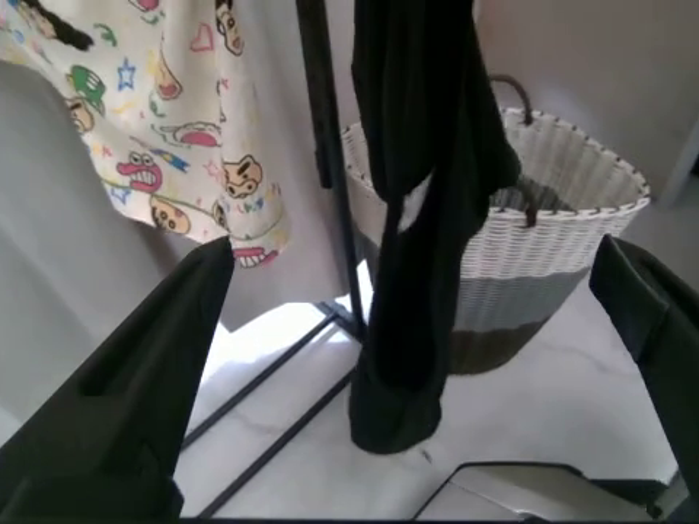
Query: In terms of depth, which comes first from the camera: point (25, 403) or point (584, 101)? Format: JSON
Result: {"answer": "point (25, 403)"}
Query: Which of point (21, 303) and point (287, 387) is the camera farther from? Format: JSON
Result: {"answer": "point (287, 387)"}
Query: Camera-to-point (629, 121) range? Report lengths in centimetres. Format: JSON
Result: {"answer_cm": 127.7}
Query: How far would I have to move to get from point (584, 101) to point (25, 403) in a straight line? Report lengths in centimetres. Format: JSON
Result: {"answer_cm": 150.6}
